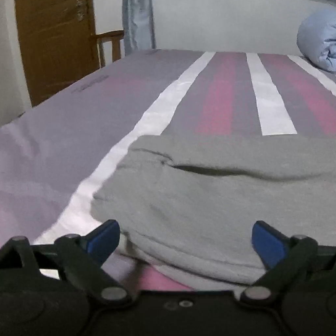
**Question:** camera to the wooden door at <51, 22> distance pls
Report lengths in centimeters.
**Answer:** I'd say 153.4 cm.

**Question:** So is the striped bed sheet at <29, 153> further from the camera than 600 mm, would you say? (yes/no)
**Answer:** no

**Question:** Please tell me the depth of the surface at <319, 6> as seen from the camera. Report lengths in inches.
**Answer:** Approximately 45.7 in.

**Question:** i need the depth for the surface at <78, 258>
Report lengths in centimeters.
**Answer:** Approximately 7.9 cm.

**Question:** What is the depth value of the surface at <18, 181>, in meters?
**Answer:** 0.276 m from the camera.

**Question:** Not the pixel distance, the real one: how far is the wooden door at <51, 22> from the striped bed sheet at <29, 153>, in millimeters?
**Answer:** They're about 1804 mm apart.

